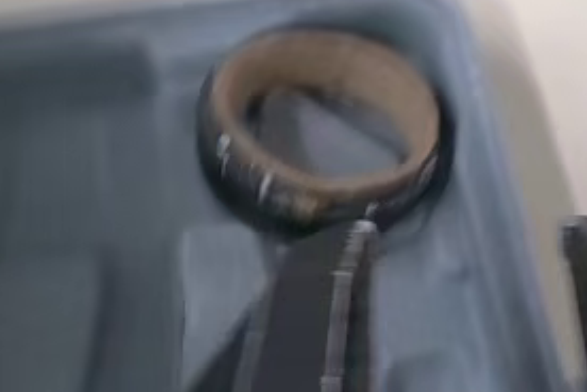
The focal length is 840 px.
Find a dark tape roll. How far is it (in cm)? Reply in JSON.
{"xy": [337, 64], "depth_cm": 15.1}
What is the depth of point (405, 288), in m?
0.14
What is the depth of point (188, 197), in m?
0.15
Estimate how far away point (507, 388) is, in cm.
13.6
